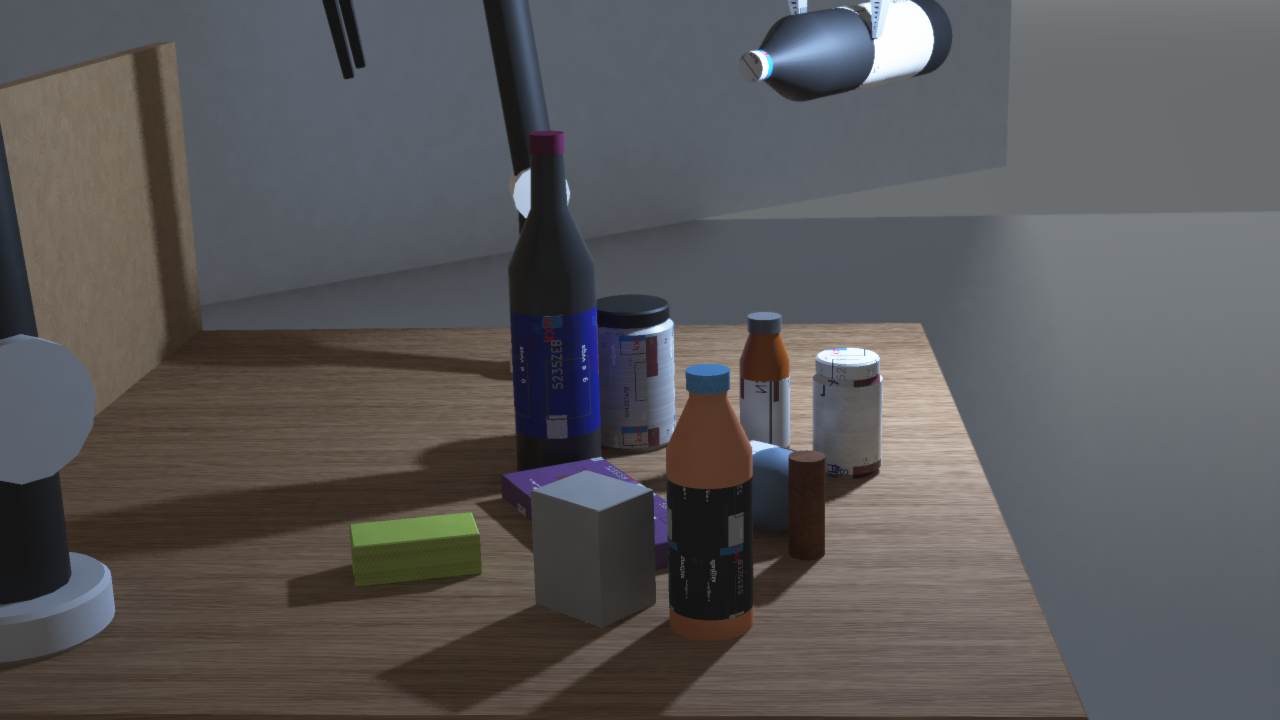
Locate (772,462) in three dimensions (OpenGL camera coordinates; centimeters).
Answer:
(10.4, -8.1, -133.0)

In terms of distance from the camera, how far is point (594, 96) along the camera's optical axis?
552.3 centimetres

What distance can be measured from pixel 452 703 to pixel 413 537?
0.21 m

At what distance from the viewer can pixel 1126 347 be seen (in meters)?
4.15

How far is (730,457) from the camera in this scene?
3.713 ft

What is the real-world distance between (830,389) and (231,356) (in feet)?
2.57

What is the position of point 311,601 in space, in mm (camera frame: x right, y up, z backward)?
(-242, -178, -1245)

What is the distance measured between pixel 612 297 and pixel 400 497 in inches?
11.05

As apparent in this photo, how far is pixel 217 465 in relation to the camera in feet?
5.08

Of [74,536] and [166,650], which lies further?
[74,536]

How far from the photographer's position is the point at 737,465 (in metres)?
1.14

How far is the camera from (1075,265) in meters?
5.04

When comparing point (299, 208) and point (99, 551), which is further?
point (299, 208)

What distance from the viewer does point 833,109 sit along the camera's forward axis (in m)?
6.19

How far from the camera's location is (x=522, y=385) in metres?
1.47

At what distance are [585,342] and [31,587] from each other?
19.87 inches

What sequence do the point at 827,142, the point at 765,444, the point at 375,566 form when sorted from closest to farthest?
the point at 375,566
the point at 765,444
the point at 827,142
